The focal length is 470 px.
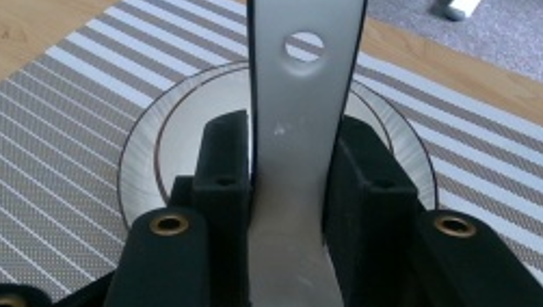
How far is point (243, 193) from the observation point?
0.076 meters

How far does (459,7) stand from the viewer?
1450mm

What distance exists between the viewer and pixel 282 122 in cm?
8.8

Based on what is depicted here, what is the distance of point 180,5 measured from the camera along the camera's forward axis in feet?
1.374

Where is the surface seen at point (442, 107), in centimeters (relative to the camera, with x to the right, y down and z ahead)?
(12.6, -3.5, 35.7)

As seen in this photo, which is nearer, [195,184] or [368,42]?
[195,184]

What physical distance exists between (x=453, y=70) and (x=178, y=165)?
25.5 cm

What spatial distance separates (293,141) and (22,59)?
0.349m

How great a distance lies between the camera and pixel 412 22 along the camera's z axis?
1.454 m

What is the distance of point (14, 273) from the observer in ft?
0.840

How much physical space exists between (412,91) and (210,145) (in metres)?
0.304

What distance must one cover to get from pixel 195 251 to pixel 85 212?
24.2 cm

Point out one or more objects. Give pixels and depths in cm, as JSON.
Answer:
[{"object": "white spoon", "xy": [306, 89], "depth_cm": 8.5}]

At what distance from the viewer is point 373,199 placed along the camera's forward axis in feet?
0.249

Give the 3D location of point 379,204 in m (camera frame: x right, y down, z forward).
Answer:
(0.017, 0.008, 0.076)

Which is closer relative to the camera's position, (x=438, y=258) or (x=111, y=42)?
(x=438, y=258)

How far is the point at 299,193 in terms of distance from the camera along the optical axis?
0.311 ft

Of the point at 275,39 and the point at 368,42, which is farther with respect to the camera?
the point at 368,42
